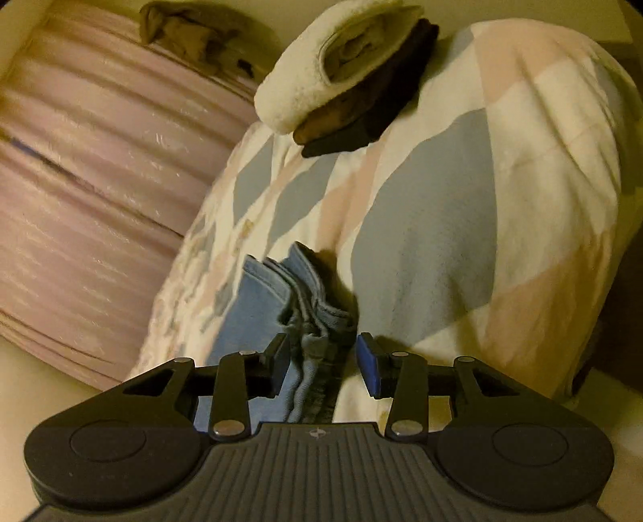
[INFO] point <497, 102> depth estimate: 159 mm
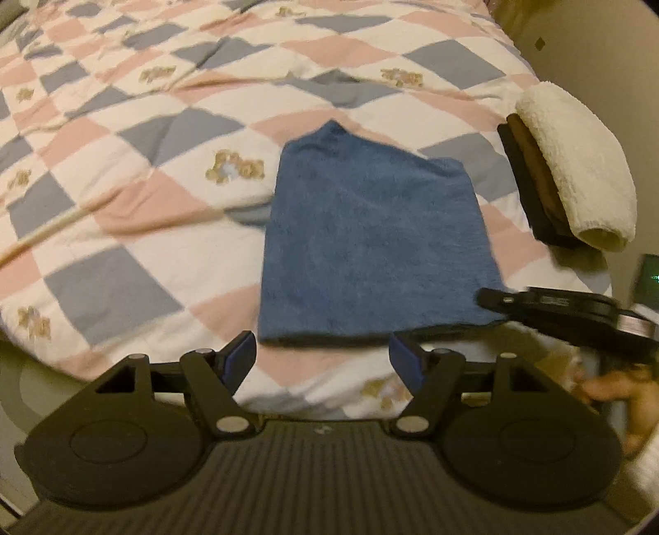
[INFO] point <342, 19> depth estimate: 532 mm
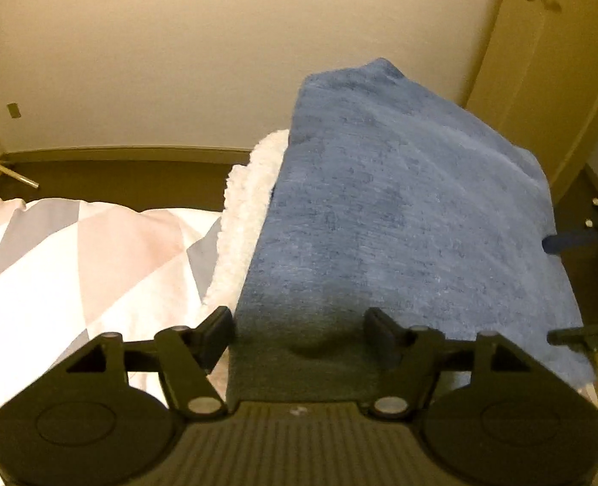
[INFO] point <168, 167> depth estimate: 1282 mm
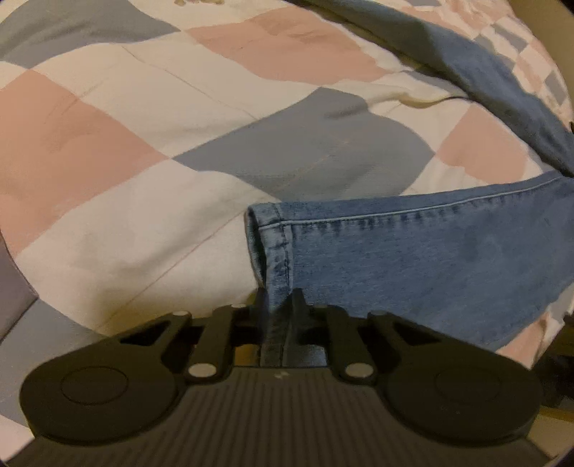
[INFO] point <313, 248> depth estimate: 152 mm
